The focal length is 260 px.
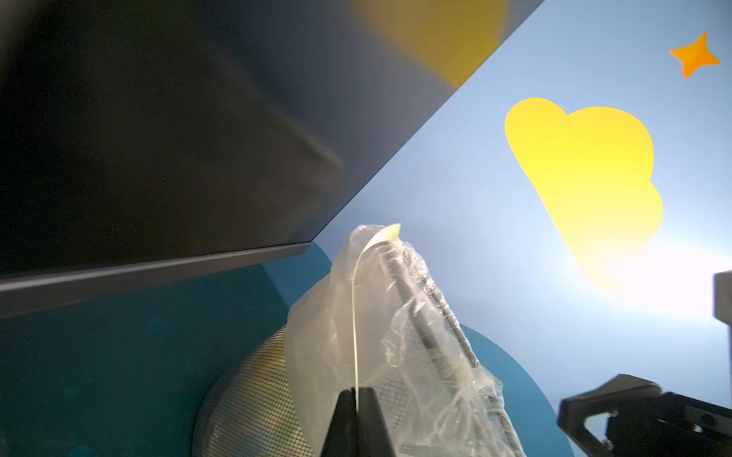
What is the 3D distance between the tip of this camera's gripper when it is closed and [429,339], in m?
0.07

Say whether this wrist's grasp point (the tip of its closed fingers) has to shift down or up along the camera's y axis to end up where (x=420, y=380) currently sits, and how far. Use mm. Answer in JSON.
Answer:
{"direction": "down", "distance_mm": 23}

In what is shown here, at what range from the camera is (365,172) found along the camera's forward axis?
0.21 m

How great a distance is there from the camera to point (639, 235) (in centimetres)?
43.0

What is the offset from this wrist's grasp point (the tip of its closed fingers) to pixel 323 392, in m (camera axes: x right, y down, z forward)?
(-0.027, 0.047, 0.083)

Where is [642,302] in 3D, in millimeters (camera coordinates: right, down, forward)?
(485, 96, 441)

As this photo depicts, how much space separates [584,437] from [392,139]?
0.21 metres

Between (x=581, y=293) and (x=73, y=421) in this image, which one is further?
(x=581, y=293)

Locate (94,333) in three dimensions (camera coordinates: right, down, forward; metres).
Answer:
(-0.243, 0.076, 0.232)

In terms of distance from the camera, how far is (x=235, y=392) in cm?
25.9

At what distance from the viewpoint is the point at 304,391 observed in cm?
18.9

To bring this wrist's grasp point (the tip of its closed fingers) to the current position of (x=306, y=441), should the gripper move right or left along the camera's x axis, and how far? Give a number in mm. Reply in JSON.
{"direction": "left", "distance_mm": 40}

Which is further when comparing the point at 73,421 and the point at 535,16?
the point at 535,16

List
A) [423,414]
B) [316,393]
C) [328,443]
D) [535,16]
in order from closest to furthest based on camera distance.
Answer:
[328,443] → [423,414] → [316,393] → [535,16]

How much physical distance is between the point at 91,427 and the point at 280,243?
0.665 ft

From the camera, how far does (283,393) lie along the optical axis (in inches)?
8.62

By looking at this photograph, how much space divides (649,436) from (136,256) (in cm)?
28.5

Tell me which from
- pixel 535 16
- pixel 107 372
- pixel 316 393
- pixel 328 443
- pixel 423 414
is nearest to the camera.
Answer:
pixel 328 443

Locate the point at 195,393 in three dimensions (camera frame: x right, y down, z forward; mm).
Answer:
(-182, 154, 278)

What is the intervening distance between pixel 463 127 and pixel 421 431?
0.47 m

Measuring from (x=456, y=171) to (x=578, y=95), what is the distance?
0.703 ft

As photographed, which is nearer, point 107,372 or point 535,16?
point 107,372

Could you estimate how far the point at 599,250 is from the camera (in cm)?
44.4

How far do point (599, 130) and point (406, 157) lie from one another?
1.036 ft

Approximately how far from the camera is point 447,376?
142mm

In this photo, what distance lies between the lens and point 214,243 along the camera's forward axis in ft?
0.45

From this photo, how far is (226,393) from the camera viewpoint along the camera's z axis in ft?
0.87
